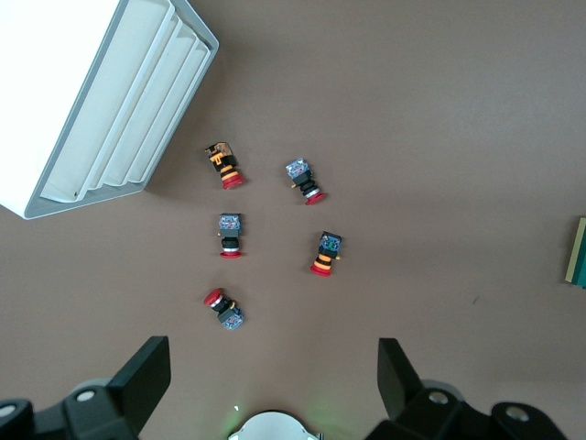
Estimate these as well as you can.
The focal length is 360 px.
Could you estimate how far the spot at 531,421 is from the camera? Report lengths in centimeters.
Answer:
about 9.3 cm
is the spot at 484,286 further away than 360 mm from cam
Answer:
yes
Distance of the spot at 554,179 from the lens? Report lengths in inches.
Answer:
about 24.6 in
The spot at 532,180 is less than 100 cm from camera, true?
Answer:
yes
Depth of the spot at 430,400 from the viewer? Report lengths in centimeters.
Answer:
about 10.4 cm
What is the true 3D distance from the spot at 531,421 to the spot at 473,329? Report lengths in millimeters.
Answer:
about 674 mm
